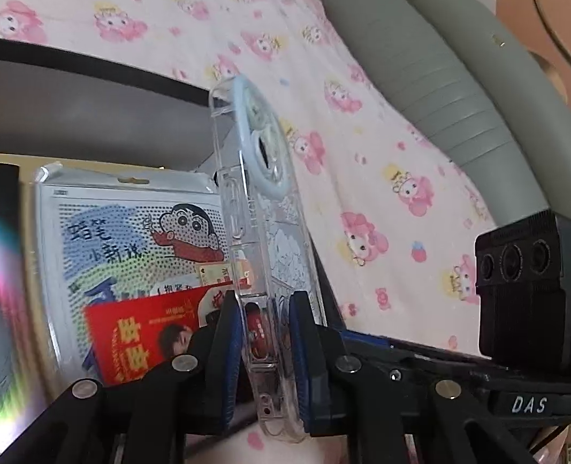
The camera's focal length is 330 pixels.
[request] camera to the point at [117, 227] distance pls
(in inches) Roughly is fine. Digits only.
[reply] 8
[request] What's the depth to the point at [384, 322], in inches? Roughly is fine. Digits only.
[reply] 16
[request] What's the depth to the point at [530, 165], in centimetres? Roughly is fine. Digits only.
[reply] 67
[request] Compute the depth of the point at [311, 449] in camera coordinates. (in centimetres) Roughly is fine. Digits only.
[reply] 26
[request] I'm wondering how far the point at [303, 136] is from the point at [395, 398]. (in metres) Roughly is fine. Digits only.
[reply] 0.48
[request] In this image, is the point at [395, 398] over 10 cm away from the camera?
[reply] No
